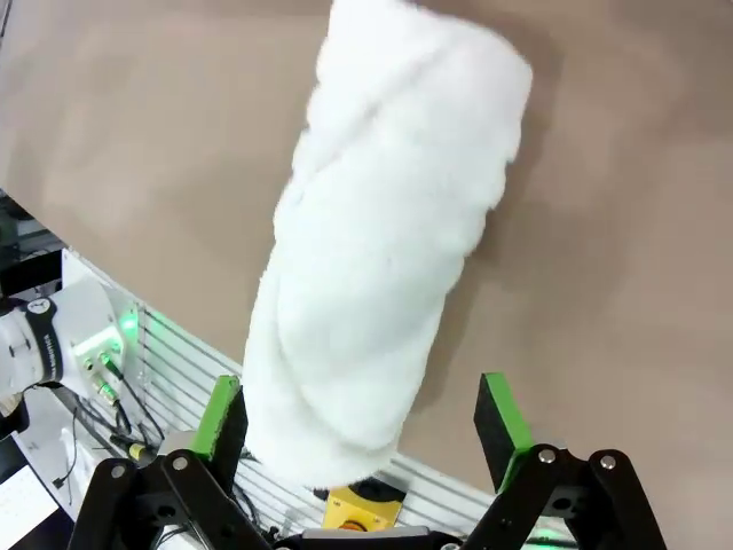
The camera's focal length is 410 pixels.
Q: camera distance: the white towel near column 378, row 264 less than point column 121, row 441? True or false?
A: True
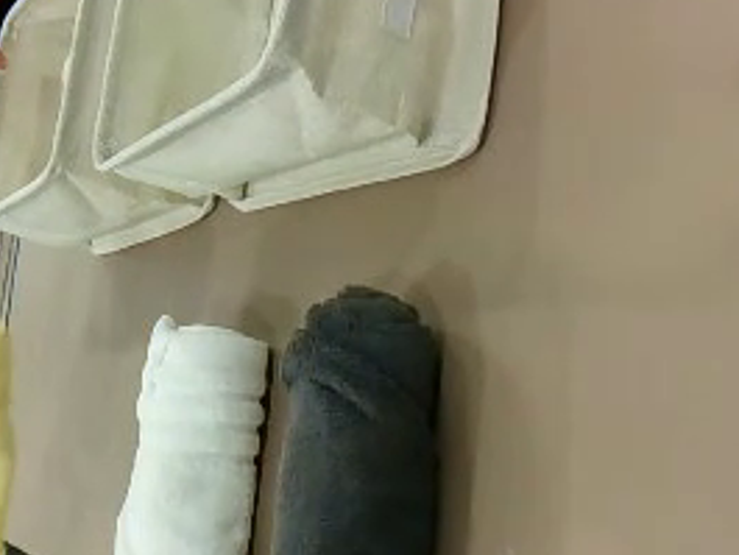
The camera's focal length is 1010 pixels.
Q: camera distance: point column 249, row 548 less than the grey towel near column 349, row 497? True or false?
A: False
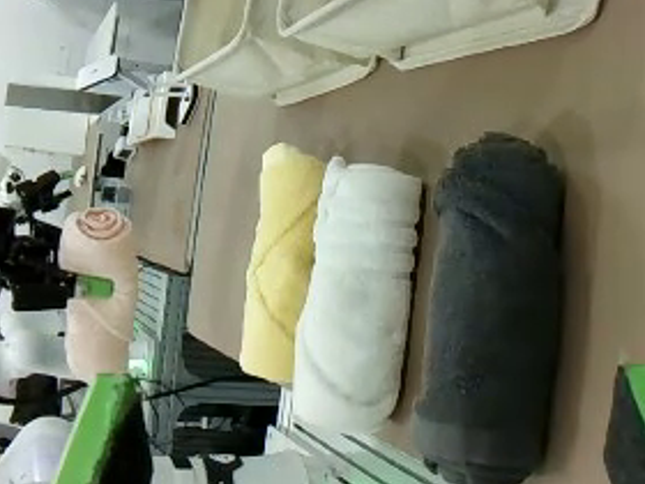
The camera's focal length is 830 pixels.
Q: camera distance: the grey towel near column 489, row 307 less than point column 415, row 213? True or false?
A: True
